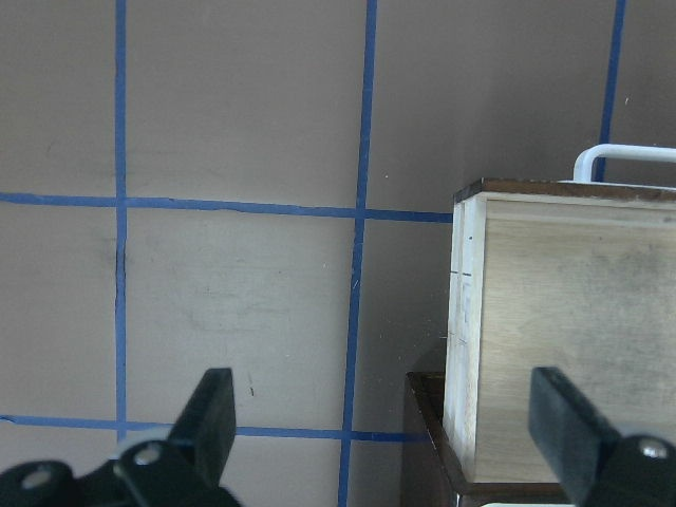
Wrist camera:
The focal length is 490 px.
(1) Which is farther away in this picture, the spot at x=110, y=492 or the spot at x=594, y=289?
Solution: the spot at x=594, y=289
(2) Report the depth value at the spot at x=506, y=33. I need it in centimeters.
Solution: ~47.8 centimeters
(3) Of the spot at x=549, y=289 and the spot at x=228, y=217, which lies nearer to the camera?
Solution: the spot at x=549, y=289
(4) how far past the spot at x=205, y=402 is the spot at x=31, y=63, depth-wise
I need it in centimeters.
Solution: ~35.1 centimeters
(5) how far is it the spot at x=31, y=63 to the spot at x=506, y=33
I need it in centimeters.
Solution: ~46.0 centimeters
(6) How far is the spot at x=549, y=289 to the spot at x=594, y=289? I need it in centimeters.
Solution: ~3.6 centimeters
